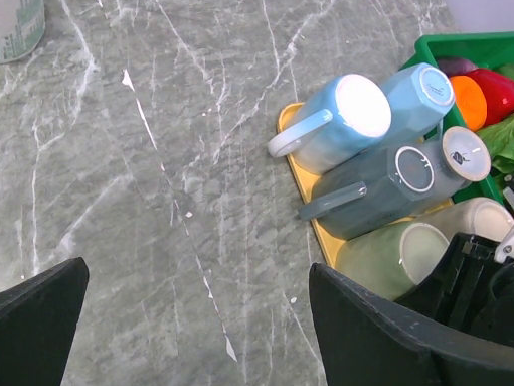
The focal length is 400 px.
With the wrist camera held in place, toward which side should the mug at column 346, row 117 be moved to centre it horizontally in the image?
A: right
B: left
B
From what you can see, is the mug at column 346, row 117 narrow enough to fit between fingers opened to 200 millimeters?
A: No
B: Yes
B
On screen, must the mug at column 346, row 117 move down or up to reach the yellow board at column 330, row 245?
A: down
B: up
A
